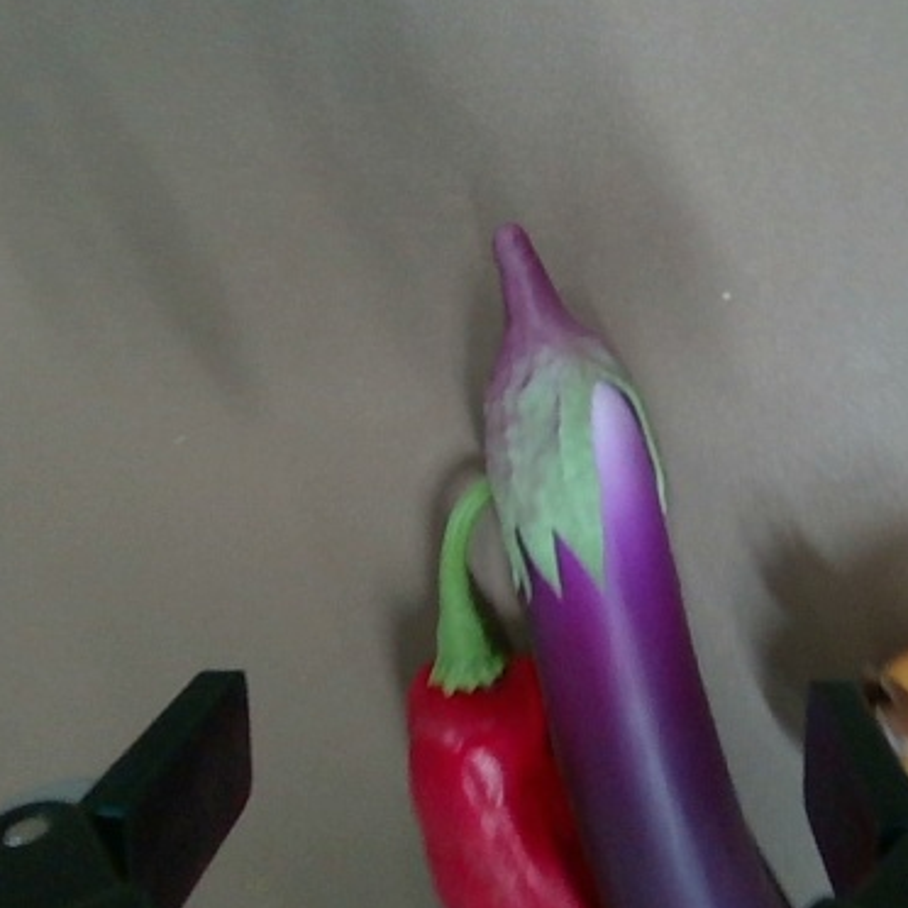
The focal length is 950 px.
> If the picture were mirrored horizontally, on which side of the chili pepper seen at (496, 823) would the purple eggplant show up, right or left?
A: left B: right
A
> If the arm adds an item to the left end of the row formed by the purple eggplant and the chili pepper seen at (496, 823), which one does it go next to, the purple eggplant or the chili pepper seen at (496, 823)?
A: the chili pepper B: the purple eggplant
A
